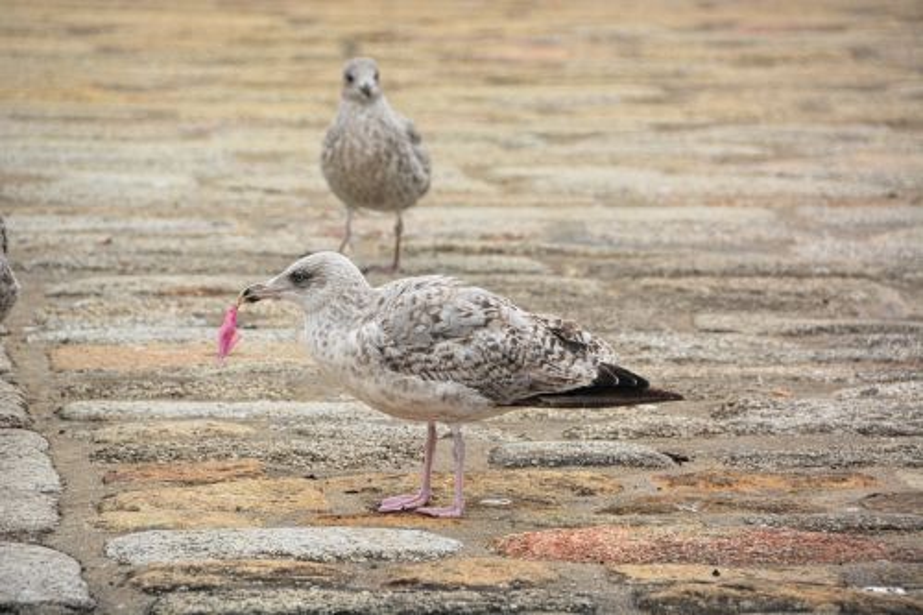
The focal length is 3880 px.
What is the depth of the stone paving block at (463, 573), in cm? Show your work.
Opposite edges: (392, 573), (558, 573)
Actual size ≈ 36.4 cm
Size in pixels = 558 − 392 = 166 px
Distance = focal length × actual size / size in pixels = 3880 × 36.4 / 166 = 850.8 cm
